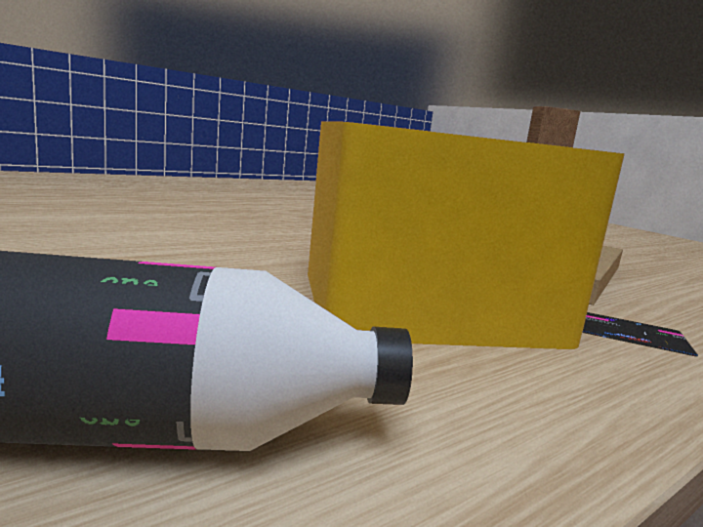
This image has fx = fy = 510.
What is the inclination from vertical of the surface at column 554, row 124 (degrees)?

roughly 0°

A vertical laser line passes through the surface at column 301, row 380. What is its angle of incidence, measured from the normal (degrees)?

roughly 80°

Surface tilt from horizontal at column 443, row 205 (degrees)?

roughly 90°

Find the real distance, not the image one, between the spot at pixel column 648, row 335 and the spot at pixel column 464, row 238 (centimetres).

roughly 18.1 cm

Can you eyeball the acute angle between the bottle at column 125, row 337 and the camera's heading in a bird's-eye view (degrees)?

roughly 83°

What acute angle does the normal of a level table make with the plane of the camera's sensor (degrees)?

roughly 15°

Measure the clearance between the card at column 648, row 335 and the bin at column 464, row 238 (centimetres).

roughly 0.6 cm

